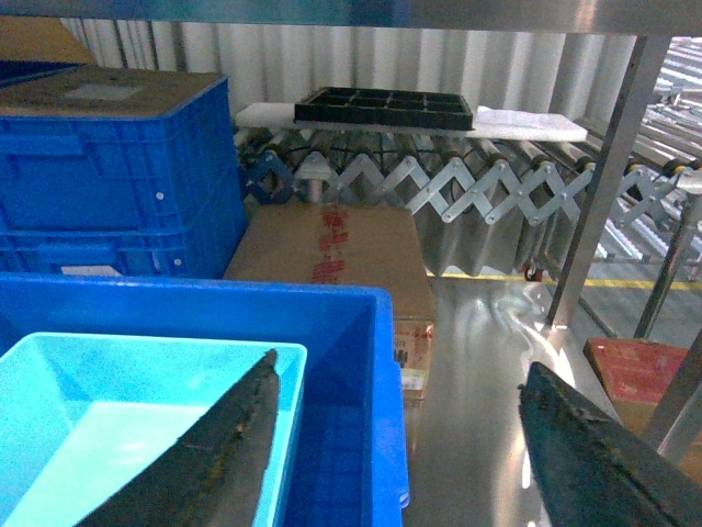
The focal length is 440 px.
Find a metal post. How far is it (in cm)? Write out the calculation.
Position in the image: (598, 177)
Edge pixels: (593, 174), (619, 183)
Span in the image = √((619 - 593)² + (183 - 174)²) = 28 px
True span ≈ 5.0 cm
Distance from the camera = focal length × true span / span in the image = 440 × 5.0 / 28 = 78.6 cm
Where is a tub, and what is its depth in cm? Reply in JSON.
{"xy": [100, 407], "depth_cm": 53.2}
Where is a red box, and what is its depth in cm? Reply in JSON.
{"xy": [631, 368], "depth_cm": 96.8}
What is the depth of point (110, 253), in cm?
63.1
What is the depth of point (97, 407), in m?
0.532
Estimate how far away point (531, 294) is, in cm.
107.2
